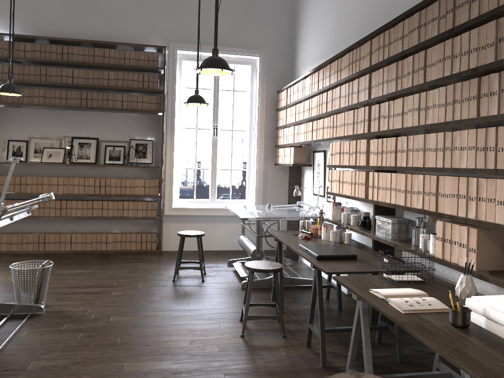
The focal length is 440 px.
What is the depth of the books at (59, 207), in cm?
622.8
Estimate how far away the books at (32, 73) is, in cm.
613.7
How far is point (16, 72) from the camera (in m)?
6.06
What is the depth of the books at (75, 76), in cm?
624.7
